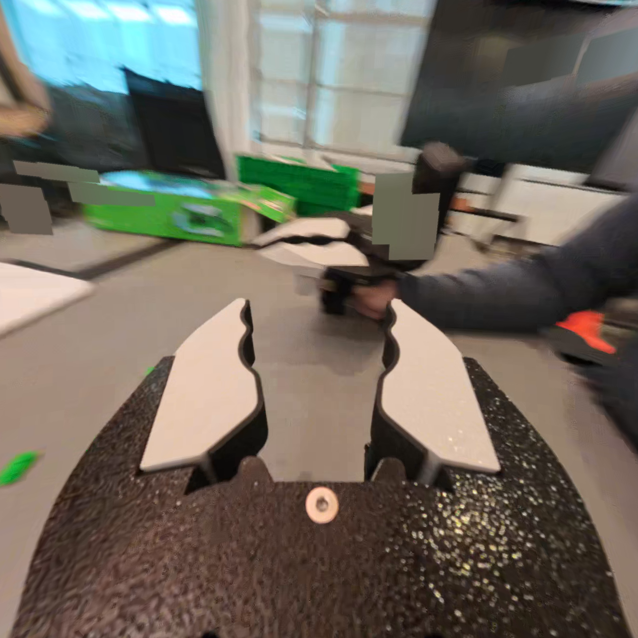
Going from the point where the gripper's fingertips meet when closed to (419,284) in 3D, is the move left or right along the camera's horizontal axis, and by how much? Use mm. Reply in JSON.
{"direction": "right", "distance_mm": 116}

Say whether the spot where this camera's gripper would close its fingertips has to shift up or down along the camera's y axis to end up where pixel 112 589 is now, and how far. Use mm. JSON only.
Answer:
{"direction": "down", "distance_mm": 49}

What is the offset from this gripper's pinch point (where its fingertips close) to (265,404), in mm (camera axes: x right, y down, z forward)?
(-42, 76, 67)

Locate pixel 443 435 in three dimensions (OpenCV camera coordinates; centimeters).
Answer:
(3.1, 2.9, 6.6)

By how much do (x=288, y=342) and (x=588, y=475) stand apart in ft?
0.85

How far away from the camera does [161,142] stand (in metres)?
1.13

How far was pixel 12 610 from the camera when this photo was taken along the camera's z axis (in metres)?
0.11

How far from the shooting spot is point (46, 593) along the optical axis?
0.139 ft

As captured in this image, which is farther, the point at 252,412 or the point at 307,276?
the point at 307,276

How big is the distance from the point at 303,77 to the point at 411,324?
15.292ft

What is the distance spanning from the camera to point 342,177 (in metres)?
0.59

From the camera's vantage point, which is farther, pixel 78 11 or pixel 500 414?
pixel 78 11

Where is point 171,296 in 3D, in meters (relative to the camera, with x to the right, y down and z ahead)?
(-0.176, -0.027, 0.321)

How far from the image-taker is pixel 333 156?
3851 mm

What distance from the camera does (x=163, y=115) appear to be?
1135 millimetres

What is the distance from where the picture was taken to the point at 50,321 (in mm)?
257

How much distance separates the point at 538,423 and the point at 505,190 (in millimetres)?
4367

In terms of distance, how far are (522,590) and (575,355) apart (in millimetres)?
542

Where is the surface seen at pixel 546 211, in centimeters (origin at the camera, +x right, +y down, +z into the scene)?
(300.0, -142.5, 353.6)

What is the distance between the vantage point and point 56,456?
0.16 m

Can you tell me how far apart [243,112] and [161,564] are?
4.80 meters

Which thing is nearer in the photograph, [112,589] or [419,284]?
[112,589]

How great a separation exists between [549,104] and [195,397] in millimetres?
3250

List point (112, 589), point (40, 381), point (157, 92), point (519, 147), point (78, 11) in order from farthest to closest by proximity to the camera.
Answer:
point (78, 11) > point (519, 147) > point (157, 92) > point (40, 381) > point (112, 589)

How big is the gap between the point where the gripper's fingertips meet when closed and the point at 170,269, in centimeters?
32.1

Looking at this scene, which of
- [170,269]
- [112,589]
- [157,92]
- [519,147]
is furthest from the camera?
[519,147]

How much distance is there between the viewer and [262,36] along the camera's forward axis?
340.2 centimetres
